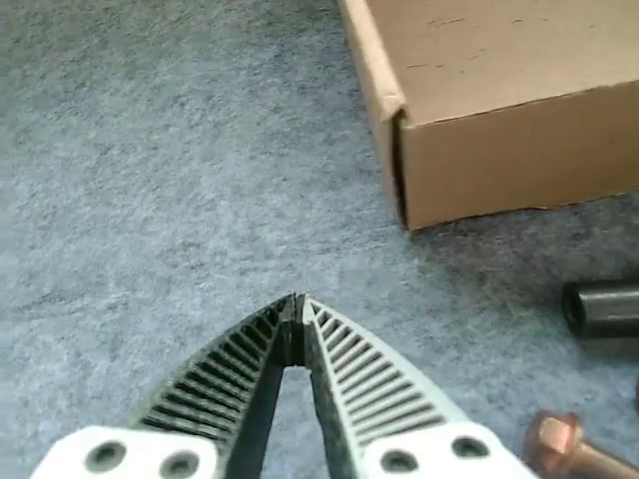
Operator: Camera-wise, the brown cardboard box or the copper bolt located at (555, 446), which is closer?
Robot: the copper bolt
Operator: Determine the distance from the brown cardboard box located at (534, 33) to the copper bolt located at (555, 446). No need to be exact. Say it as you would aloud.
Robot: six inches
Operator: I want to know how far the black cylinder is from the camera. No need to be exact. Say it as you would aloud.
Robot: five inches
